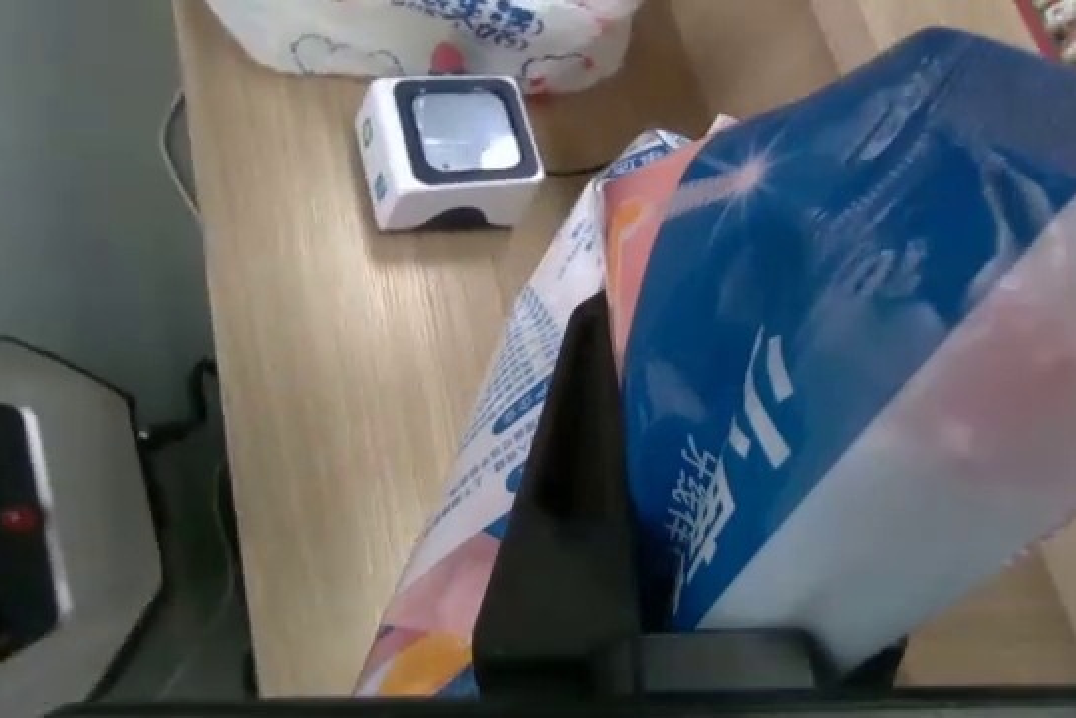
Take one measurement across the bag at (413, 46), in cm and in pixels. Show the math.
Real span ≈ 28.7 cm
Edge pixels: (244, 46), (624, 46)
Span in the image = 624 - 244 = 380 px
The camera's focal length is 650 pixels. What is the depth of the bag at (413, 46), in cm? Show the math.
Depth = focal length · real span / span in the image = 650 · 28.7 / 380 = 49.1 cm
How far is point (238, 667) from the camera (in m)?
0.926
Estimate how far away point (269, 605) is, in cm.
35.8
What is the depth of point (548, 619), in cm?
6.7
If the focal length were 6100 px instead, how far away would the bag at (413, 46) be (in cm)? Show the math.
Depth = focal length · real span / span in the image = 6100 · 28.7 / 380 = 460.7 cm
